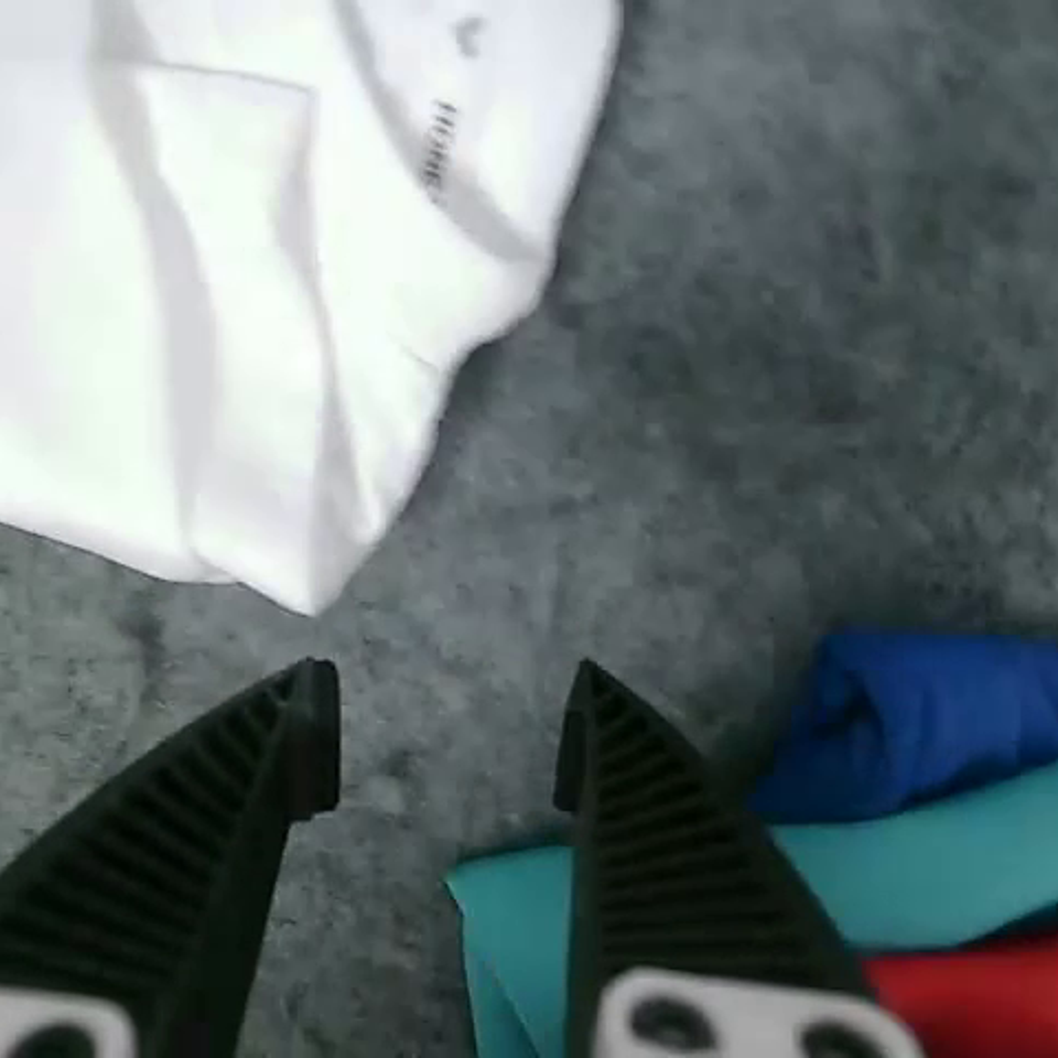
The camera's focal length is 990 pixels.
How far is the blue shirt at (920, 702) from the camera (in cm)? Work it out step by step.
Physical size ≈ 3.0 cm
Edge pixels: (920, 635), (920, 803)
Size in the image = 803 - 635 = 168 px
Depth = focal length × physical size / size in the image = 990 × 3.0 / 168 = 17.7 cm
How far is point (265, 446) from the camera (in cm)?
15.1
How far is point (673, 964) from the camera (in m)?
0.081
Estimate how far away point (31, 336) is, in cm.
14.6
